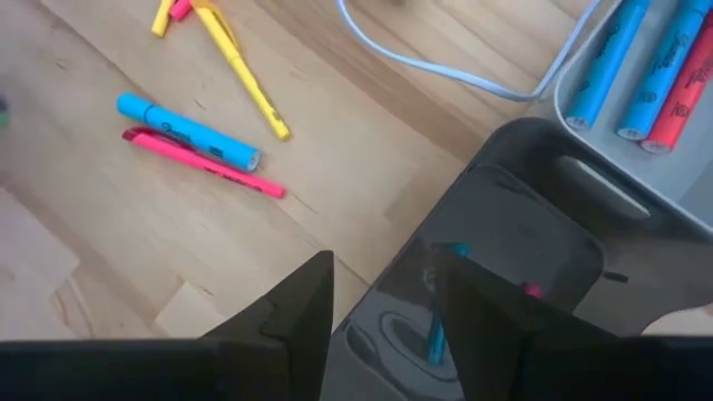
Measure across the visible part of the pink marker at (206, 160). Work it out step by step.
True span ≈ 13.6 cm
Edge pixels: (127, 129), (284, 192)
Apparent span = √((284 − 127)² + (192 − 129)²) = 169 px
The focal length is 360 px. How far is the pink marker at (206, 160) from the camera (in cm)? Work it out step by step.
Distance from the camera = focal length × true span / apparent span = 360 × 13.6 / 169 = 29.0 cm
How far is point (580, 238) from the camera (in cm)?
25.9
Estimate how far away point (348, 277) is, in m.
0.27
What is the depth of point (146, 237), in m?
0.29
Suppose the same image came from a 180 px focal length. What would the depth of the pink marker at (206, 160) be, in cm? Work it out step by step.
Distance from the camera = focal length × true span / apparent span = 180 × 13.6 / 169 = 14.5 cm
